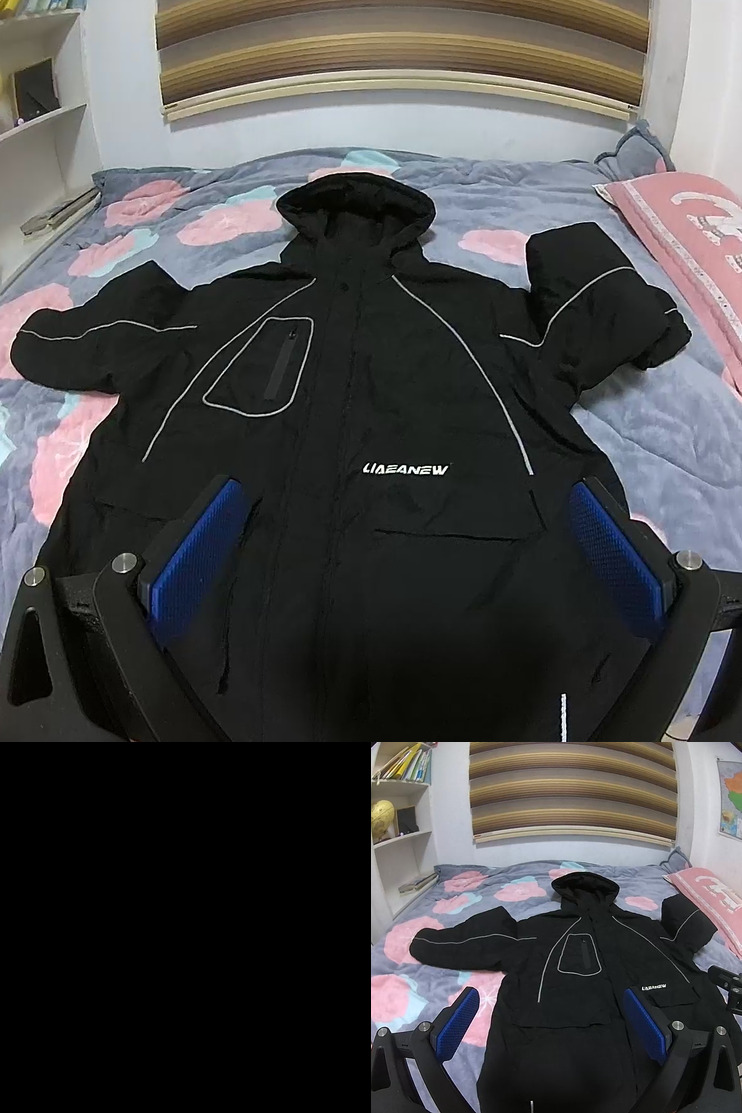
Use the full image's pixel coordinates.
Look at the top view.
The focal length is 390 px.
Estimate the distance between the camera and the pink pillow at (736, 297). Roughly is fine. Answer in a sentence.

The z-distance from the camera to the pink pillow at (736, 297) is 400 mm.

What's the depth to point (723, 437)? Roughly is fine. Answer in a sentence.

Along the camera's viewing axis, point (723, 437) is 322 mm out.

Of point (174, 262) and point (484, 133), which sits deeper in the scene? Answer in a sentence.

Of point (174, 262) and point (484, 133), the one with the larger depth is point (484, 133).

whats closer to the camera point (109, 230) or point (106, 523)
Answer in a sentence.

Of point (109, 230) and point (106, 523), the camera is closer to point (106, 523).

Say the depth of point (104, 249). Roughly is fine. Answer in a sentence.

The z-distance from the camera to point (104, 249) is 747 mm.

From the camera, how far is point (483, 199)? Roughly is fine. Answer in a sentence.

Measured from the camera, point (483, 199) is 780 mm away.

